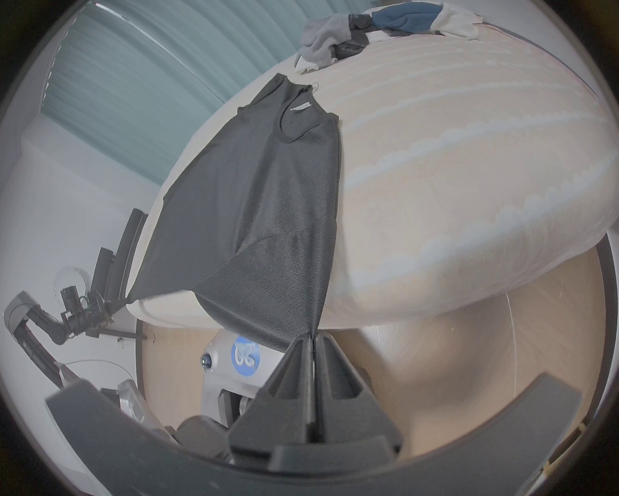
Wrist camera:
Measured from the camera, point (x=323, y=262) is 0.112 m away.
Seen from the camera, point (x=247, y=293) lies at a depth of 0.137 m.
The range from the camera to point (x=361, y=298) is 0.112 m.
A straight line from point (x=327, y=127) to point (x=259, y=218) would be 0.122 m long.
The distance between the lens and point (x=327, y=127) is 0.156 m.
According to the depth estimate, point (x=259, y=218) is 0.164 m from the camera.
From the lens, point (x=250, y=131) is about 0.257 m away.
